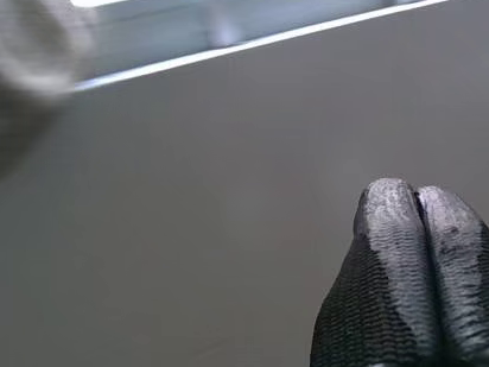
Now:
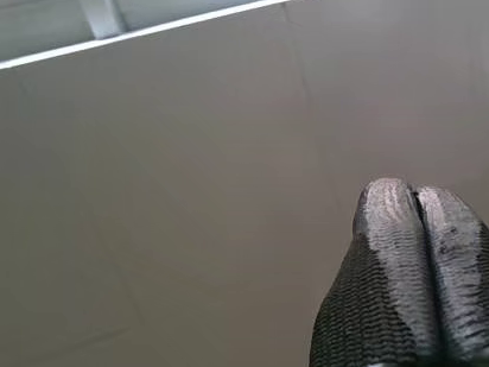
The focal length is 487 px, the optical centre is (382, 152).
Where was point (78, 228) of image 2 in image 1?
[206, 231]
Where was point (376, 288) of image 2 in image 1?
on the gripper
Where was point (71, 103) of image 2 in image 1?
[213, 105]
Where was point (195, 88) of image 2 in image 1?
[325, 90]
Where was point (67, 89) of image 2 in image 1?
[211, 91]
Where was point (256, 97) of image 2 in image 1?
[378, 100]
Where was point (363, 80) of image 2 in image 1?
[470, 83]
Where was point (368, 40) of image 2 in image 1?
[476, 47]
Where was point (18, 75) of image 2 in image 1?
[169, 77]
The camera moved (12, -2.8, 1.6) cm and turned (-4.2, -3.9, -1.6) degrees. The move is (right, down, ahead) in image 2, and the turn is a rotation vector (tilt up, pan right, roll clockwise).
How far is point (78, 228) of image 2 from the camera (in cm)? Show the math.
Match in image 1: (206, 231)
Lens distortion: small
Corrected for the turn = (206, 231) rotated by (4.2, 3.9, 1.6) degrees = (242, 189)
Parallax in x = 242 − 78 = 164 px
Pixels from centre = 242 − 382 = -140 px
Depth = (focal length × move right − pixels from centre × move ahead) / parallax = (487 × 12 − (-140) × 1.6) / 164 = (5844 − (-224)) / 164 = 6068 / 164 = 37.0 cm
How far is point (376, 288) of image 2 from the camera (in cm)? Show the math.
Match in image 1: it moves with the camera, so can't triangulate
Depth by eye ≈ 6.4 cm
